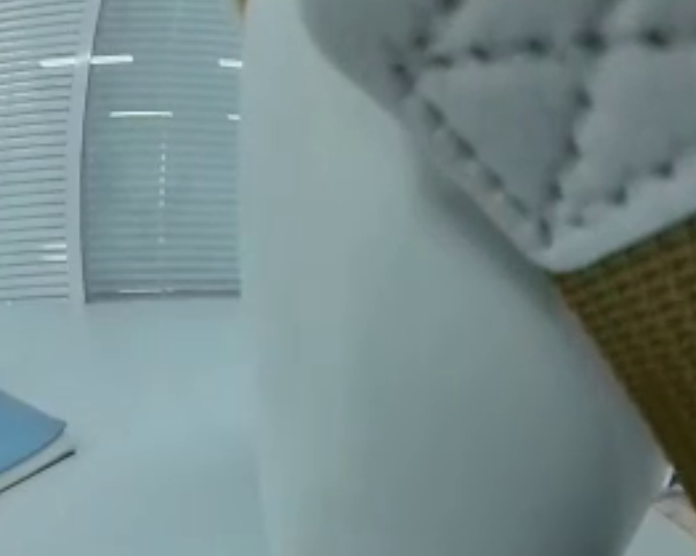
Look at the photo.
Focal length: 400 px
**Question:** is the spot at pixel x=176, y=490 nearer to camera compared to the spot at pixel x=171, y=152
**Answer:** yes

**Question:** how much deeper in the frame is the spot at pixel x=112, y=179 than the spot at pixel x=118, y=320
**Answer:** 17.9 cm

**Question:** If you measured from the camera, would the spot at pixel x=158, y=395 or the spot at pixel x=662, y=549 be closer?
**Answer:** the spot at pixel x=662, y=549

**Question:** What's the camera's distance to the spot at pixel x=57, y=477?
**Answer:** 20.1 cm

**Question:** Calculate the distance from the spot at pixel x=662, y=549 to the spot at pixel x=57, y=477.
**Answer:** 34.9 cm

